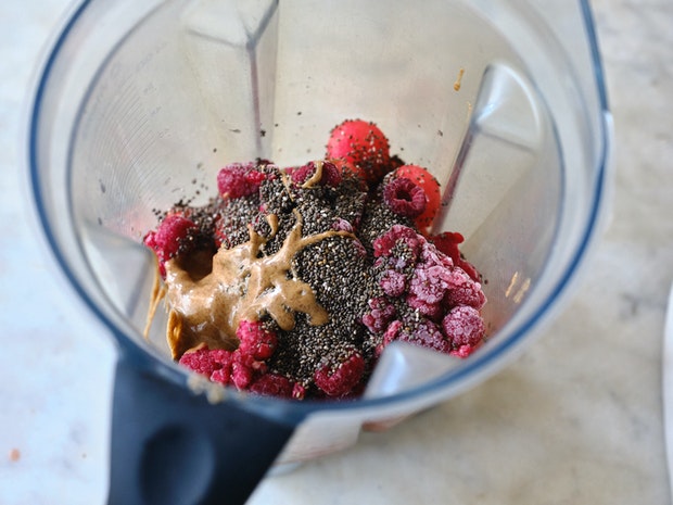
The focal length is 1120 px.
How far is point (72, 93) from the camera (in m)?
0.385
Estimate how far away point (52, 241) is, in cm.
35.5
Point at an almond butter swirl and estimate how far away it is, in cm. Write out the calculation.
Position in the image: (241, 290)
Opposite edges: (167, 327), (352, 236)
Size in the image = √((352 - 167)² + (327 - 236)²) = 206 px
True size ≈ 8.0 cm
Distance from the camera = focal length × true size / size in the image = 1120 × 8.0 / 206 = 43.5 cm
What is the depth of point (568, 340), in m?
0.492
